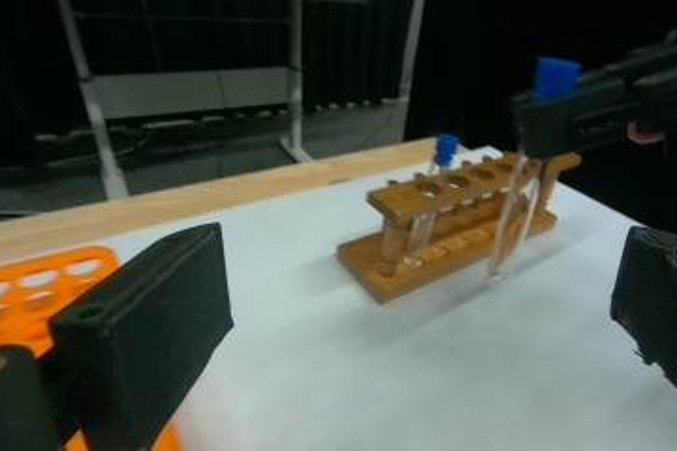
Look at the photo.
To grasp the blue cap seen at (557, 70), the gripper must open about 1.6 centimetres.
